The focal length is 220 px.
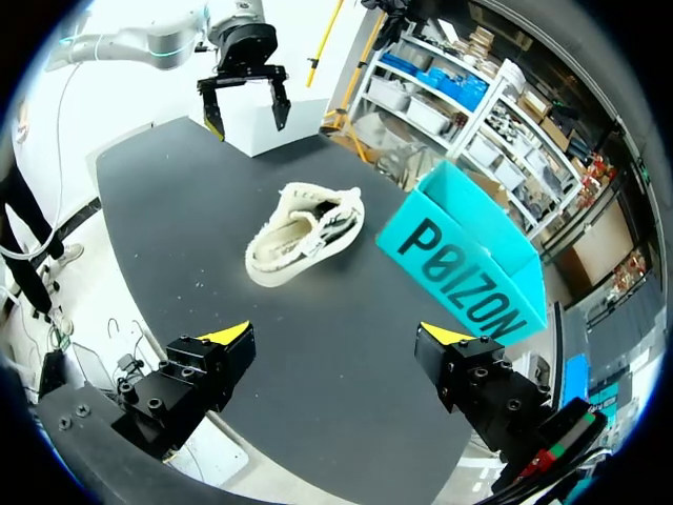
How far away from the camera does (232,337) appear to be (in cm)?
8.5

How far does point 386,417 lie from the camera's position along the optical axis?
0.260 m

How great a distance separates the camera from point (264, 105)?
0.404 meters

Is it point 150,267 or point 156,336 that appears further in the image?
point 150,267

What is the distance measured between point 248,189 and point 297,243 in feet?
0.598

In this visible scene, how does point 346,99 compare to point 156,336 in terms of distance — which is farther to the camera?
point 346,99

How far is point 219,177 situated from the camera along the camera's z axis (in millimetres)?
425

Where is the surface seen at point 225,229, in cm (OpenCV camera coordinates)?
(-19.8, -3.6, 35.7)

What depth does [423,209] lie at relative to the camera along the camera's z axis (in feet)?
1.145

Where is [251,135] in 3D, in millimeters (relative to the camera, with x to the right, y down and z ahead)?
(-203, -273, 450)

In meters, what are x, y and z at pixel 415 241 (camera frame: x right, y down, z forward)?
(0.143, -0.016, 0.389)

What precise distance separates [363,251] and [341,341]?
0.602 ft

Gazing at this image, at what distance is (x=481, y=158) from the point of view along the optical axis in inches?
65.04

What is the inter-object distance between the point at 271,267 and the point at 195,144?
46.3 cm

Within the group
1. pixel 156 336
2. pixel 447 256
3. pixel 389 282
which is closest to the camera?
pixel 156 336

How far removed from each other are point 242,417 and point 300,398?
0.085 meters

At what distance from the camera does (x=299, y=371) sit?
0.269 meters

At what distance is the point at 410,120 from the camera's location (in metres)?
1.865

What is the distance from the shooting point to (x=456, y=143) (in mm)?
1744

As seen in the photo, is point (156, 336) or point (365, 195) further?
point (365, 195)

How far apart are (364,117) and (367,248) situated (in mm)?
2387

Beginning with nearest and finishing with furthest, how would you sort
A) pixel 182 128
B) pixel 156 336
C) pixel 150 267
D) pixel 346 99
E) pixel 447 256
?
pixel 156 336, pixel 150 267, pixel 447 256, pixel 182 128, pixel 346 99

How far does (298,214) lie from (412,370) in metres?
0.318
